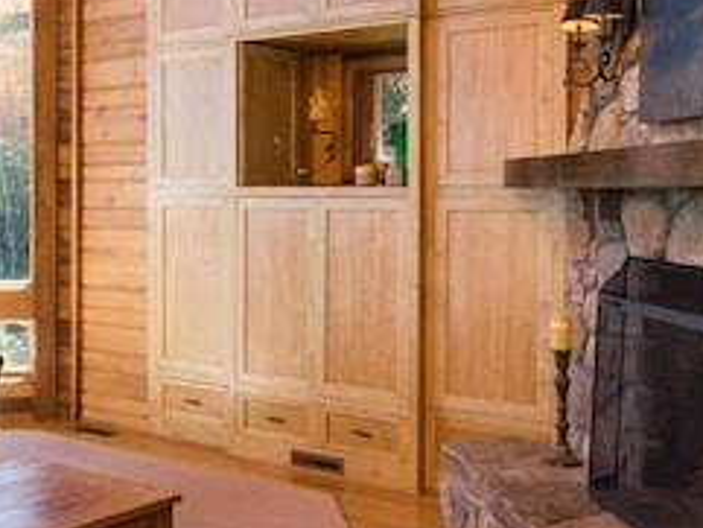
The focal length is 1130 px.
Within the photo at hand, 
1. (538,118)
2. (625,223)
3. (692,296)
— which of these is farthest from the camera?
(538,118)

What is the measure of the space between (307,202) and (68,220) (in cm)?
192

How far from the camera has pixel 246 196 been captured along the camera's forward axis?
224 inches

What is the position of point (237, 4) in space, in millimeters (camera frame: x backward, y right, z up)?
(-5705, -570, 1279)

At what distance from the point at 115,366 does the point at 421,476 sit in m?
2.27

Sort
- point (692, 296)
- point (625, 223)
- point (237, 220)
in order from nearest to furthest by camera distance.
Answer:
point (692, 296) → point (625, 223) → point (237, 220)

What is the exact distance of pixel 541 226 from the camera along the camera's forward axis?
15.6 feet

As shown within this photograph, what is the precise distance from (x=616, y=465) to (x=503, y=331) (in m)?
1.26

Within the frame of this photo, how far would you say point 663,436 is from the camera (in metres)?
3.41

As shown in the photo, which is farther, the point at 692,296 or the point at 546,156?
the point at 546,156

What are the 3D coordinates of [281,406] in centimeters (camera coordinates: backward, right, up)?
(-557, -35, -71)

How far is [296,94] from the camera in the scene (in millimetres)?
6044

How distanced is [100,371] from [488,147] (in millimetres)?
2879

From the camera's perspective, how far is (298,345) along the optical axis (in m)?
5.51

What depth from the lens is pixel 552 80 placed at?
186 inches

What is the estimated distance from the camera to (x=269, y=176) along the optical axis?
5.90 meters

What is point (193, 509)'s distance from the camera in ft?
15.3

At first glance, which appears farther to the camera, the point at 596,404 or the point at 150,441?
the point at 150,441

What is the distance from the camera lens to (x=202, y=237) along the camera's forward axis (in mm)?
5891

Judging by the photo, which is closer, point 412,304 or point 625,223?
point 625,223

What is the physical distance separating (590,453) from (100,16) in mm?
4059

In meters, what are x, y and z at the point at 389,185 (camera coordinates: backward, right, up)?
(-5.42, 0.18, 0.37)

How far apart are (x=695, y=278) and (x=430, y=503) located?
6.42 ft
